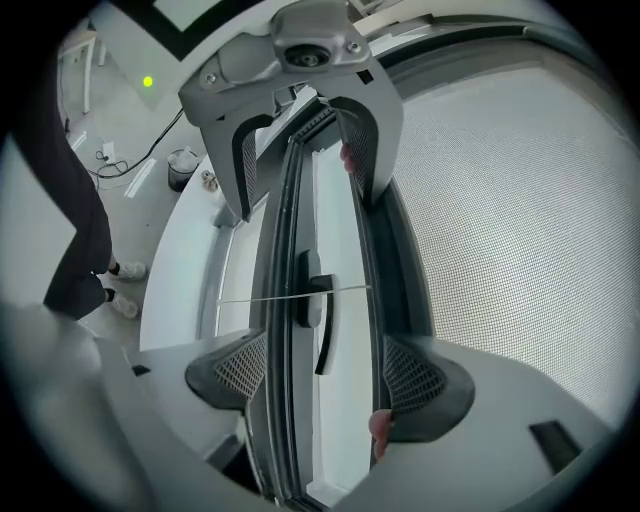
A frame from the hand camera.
| the surface at (x=224, y=329) z distance from camera | 63.1 cm. |
| range to the surface at (x=317, y=213) | 29.9 cm. |
| real distance the surface at (x=198, y=268) to the surface at (x=317, y=213) | 76.8 cm. |
| lens-to-surface at (x=225, y=256) distance | 75.5 cm. |
| range to the surface at (x=247, y=134) | 7.2 cm. |
| closest between the surface at (x=366, y=226) and the surface at (x=260, y=206) | The surface at (x=366, y=226). |
| depth to the surface at (x=198, y=268) | 67.5 cm. |
